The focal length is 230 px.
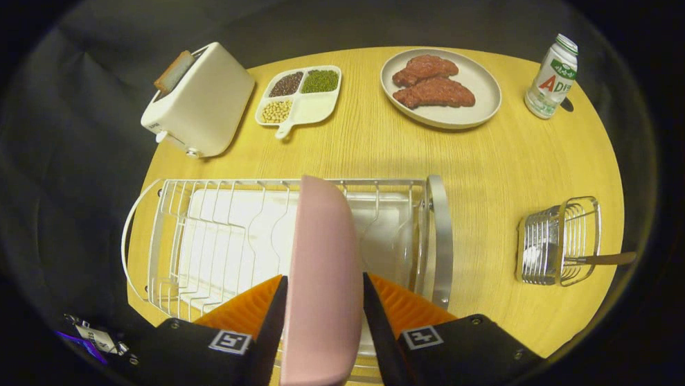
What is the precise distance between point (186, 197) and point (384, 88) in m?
0.411

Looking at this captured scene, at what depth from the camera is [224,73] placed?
0.324m

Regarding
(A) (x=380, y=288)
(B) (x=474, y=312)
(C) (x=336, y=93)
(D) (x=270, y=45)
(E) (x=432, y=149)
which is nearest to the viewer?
(A) (x=380, y=288)

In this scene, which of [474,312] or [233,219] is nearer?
[474,312]

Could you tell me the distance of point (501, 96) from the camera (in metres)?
0.259

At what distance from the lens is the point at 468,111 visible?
29.4cm

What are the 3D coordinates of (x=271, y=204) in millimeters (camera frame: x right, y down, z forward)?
(-100, 20, 313)

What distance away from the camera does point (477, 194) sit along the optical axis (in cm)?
25.7

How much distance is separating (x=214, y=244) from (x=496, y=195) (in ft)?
1.371

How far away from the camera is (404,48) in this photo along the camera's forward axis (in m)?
0.390

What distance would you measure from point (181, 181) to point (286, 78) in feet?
1.017

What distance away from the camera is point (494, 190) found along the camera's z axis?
0.830 feet

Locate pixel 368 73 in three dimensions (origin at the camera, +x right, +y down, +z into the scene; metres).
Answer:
(0.054, -0.261, 0.376)

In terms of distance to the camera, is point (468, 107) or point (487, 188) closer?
point (487, 188)

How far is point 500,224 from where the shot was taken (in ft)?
0.774

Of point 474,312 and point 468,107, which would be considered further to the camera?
point 468,107

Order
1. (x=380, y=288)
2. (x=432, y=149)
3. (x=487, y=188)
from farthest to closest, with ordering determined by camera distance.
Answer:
(x=432, y=149) → (x=487, y=188) → (x=380, y=288)

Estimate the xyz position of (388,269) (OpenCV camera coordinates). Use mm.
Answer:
(54, 101, 244)

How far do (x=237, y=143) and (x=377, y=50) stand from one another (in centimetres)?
37.3

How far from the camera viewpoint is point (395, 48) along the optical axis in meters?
0.392

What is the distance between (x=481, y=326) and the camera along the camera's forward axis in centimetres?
6.3

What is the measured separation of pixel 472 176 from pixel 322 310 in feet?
0.882

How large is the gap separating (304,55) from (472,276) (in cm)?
59.5
